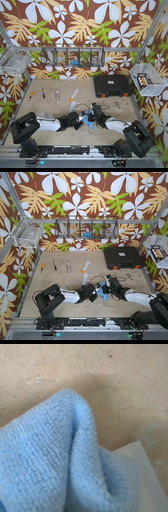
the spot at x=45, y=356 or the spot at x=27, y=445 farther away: The spot at x=45, y=356
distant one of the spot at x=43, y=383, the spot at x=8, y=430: The spot at x=43, y=383
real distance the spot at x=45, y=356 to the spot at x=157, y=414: 95 millimetres
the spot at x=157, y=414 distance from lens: 121 millimetres
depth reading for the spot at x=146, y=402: 122 millimetres
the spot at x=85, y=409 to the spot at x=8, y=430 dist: 43 millimetres
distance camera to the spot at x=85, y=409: 87 millimetres
